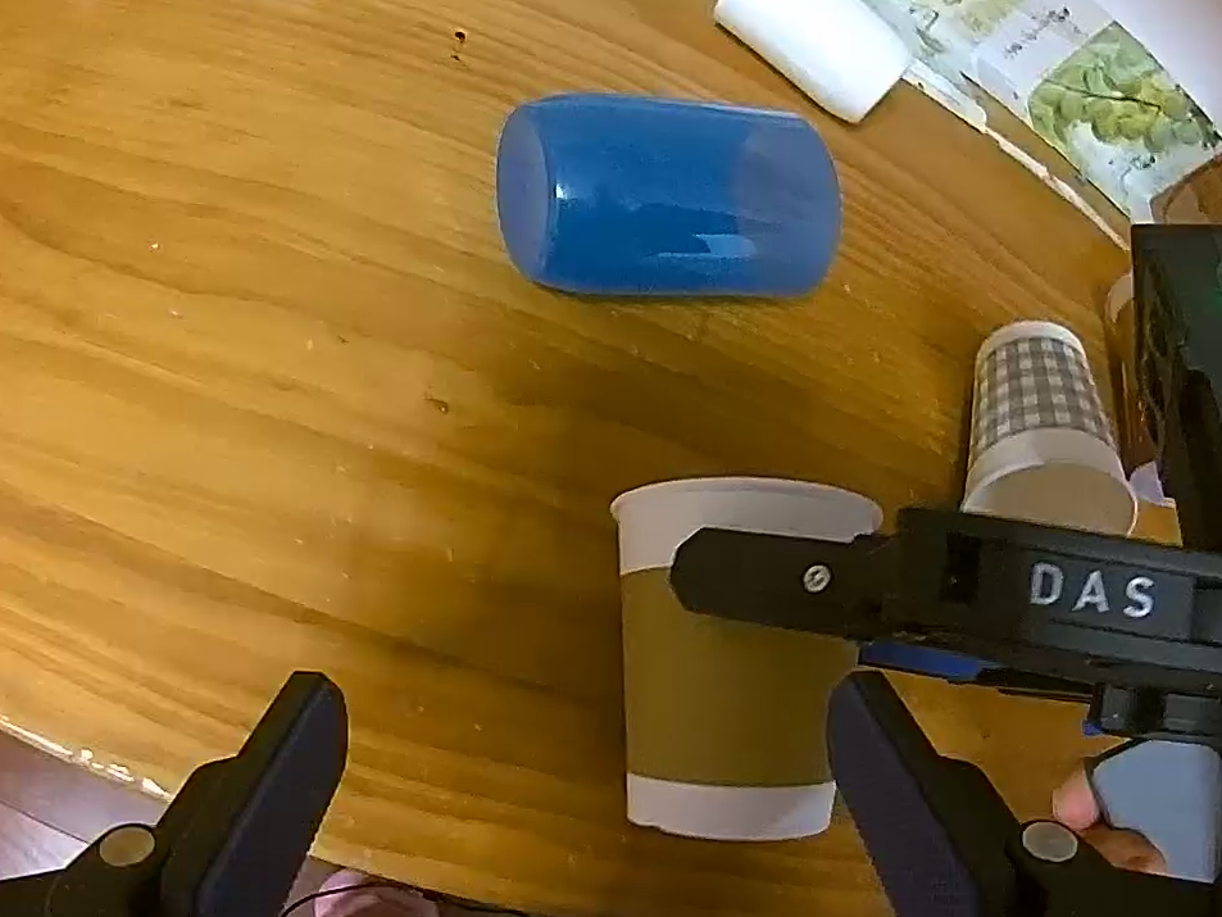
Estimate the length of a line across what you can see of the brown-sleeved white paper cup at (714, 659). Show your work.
True span ~ 5.4 cm
Edge pixels: (623, 659), (854, 659)
Apparent span = 854 - 623 = 231 px
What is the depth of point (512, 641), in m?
0.211
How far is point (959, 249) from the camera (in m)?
0.357
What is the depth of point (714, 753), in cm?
16.7
